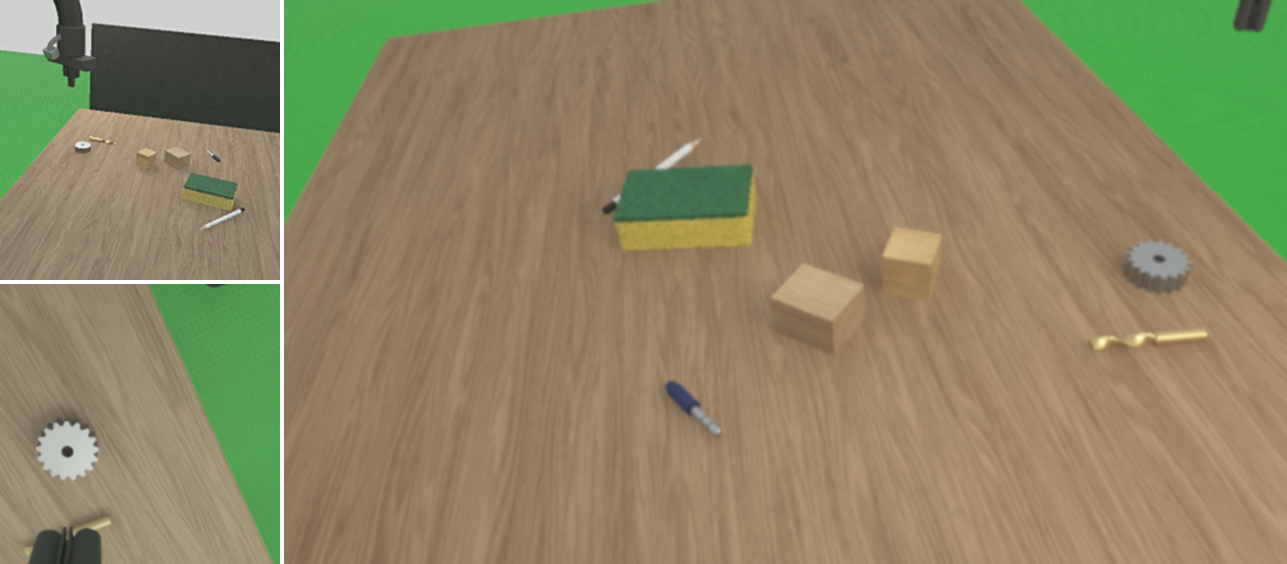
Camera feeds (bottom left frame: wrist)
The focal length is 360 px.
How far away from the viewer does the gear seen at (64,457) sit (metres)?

0.261 m.

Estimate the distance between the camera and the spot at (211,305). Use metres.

1.122 m.

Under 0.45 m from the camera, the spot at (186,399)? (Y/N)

Y.

